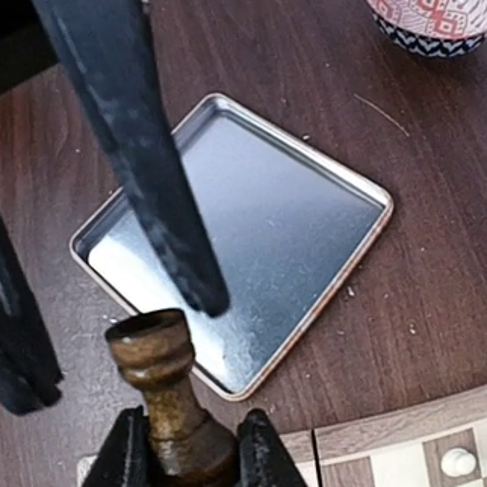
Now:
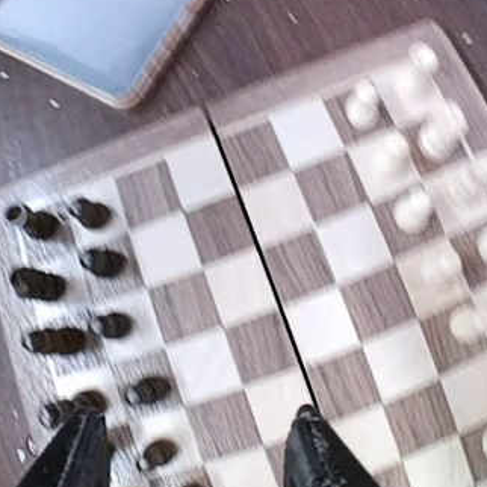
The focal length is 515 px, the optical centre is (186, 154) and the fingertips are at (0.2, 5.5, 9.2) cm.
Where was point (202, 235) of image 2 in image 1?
out of view
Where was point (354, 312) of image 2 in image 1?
out of view
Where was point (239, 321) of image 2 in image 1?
out of view
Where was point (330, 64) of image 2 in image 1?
[439, 405]
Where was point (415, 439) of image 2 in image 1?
out of view
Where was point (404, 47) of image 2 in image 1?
out of view
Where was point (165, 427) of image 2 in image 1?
out of view
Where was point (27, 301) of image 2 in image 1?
out of view
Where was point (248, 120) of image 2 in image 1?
[350, 452]
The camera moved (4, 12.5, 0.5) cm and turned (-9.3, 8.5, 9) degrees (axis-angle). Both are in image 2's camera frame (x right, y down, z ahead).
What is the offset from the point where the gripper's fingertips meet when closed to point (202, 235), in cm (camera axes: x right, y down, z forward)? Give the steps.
Match in image 1: out of view, so can't triangulate
Depth by eye: about 25.0 cm
Right of the camera = (x - centre x) * depth / focal length = (202 - 186) * 25.0 / 515 = 0.8 cm
Down from the camera = (y - centre y) * depth / focal length = (235 - 154) * 25.0 / 515 = 3.9 cm
From the fingertips = (right, down, depth) - fingertips = (0.8, 3.9, 25.0) - (0.2, 5.5, 9.2) = (0.6, -1.6, 15.8) cm
Would closing now pinch that exact spot? no
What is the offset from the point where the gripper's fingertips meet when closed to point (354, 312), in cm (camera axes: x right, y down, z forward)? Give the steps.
Match in image 1: out of view, so can't triangulate
Depth by eye: about 22.3 cm
Right of the camera: about 7.8 cm
Down from the camera: about 7.3 cm
From the fingertips = (right, down, depth) - fingertips = (7.8, 7.3, 22.3) - (0.2, 5.5, 9.2) = (7.6, 1.8, 13.1) cm
Would closing now pinch that exact spot? no
